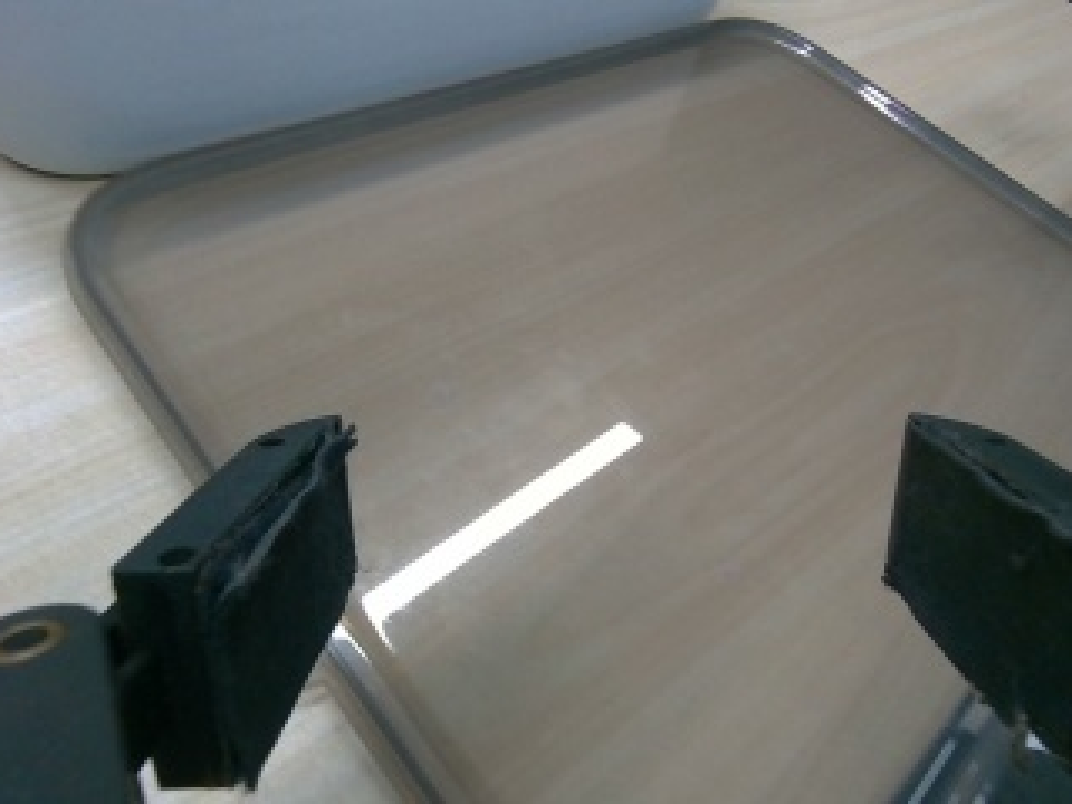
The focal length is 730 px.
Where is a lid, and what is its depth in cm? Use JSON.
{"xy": [628, 269], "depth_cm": 22.6}
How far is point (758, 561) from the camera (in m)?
0.17
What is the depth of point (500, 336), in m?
0.20
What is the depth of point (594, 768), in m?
0.14
